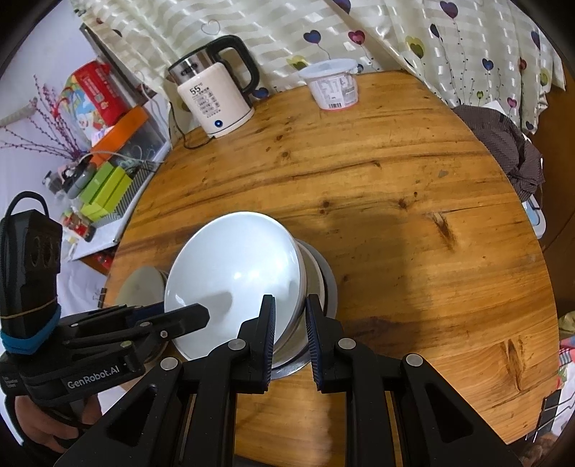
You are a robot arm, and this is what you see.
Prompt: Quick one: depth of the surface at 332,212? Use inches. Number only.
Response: 9.7

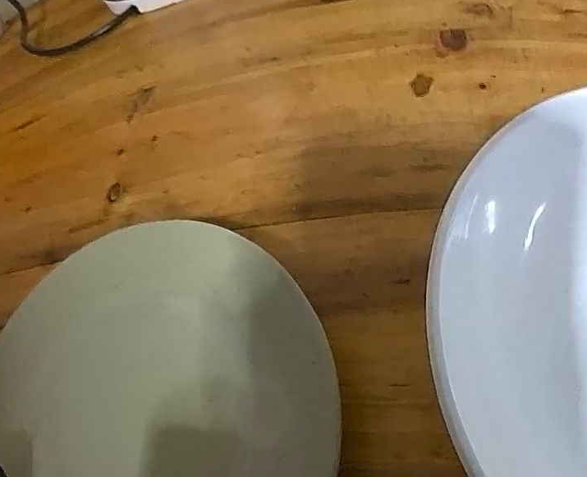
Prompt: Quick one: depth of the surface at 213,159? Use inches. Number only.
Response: 8.3

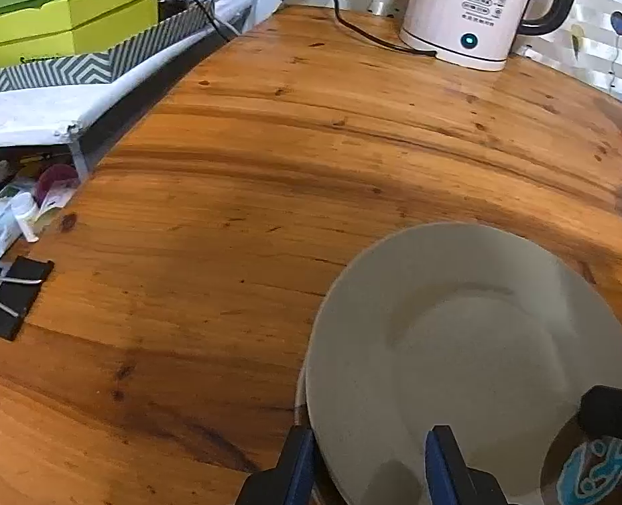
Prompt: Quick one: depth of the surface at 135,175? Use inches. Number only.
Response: 10.0

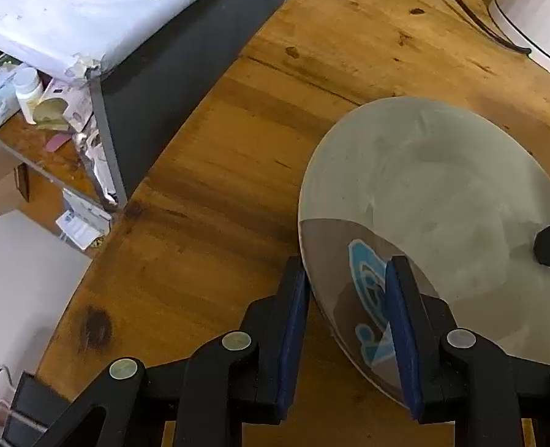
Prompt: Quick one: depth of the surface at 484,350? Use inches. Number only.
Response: 2.8

